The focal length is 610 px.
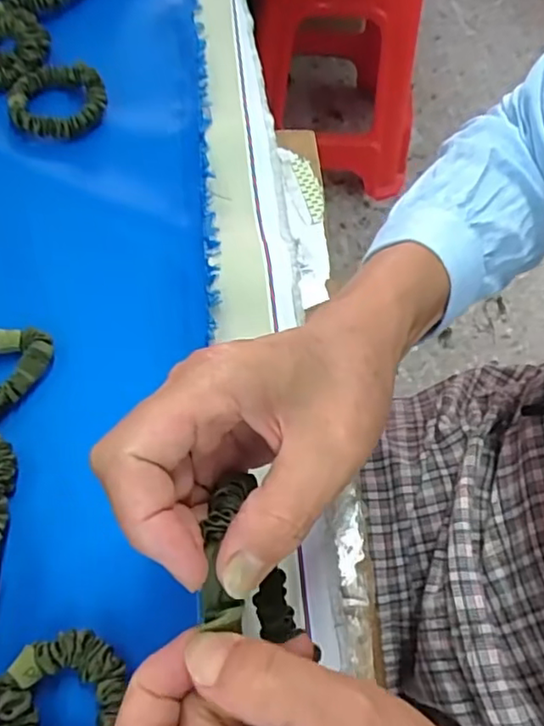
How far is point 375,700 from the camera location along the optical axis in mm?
181

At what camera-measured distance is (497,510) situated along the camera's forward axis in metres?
0.392

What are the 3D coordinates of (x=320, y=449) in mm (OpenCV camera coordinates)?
(16, 29, 205)

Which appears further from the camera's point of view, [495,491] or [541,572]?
[495,491]

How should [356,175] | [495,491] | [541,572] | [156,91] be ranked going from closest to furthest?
1. [541,572]
2. [495,491]
3. [156,91]
4. [356,175]

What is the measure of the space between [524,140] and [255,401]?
0.794 ft

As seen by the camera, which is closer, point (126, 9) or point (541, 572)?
point (541, 572)

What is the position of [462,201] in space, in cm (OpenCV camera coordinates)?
(9.8, -8.4, 31.8)

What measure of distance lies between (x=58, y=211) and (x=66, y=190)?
0.052 feet

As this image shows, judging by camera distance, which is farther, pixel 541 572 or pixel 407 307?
pixel 541 572

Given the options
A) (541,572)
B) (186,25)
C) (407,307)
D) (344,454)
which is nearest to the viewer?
(344,454)

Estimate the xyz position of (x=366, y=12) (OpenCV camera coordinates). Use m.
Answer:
(0.167, -0.626, 1.100)

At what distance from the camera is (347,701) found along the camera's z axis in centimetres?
17.8

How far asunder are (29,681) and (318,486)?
0.532ft

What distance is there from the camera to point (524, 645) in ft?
1.188

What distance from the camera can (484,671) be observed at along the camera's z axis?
1.127 feet

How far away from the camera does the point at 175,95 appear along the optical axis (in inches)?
17.54

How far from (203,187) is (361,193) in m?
1.052

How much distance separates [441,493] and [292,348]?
25.9cm

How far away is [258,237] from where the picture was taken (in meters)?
0.390

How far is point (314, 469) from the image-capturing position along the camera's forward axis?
0.203 meters

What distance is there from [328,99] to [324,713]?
5.106 ft

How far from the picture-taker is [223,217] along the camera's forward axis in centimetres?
38.6
